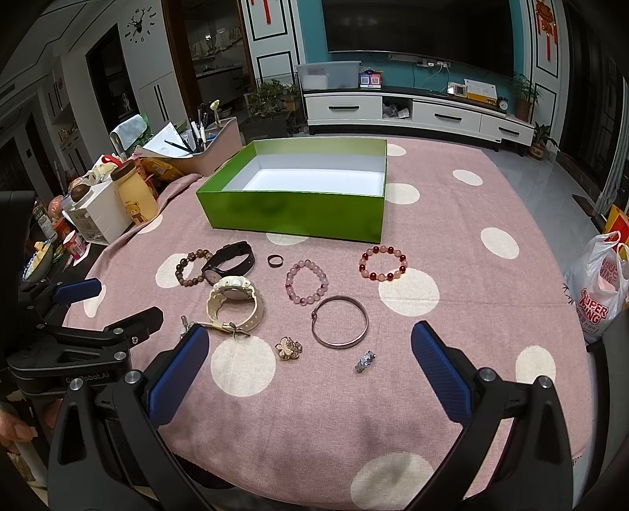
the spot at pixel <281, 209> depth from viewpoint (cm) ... 32
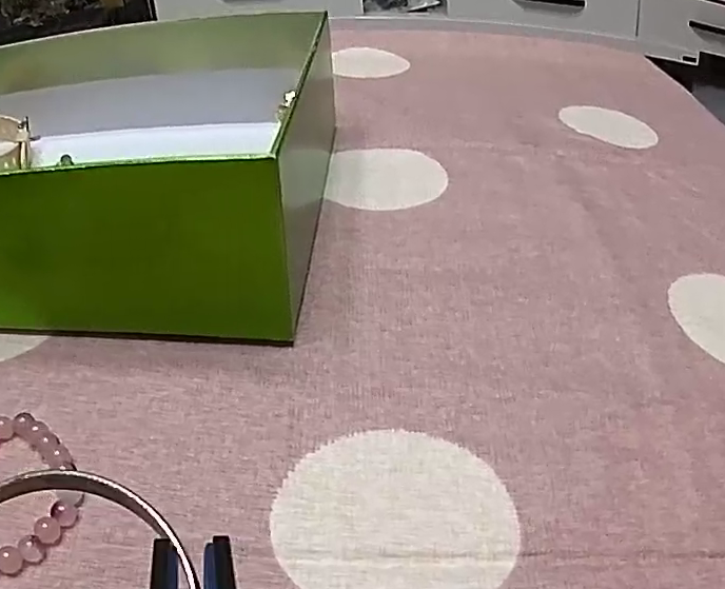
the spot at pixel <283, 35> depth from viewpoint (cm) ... 36
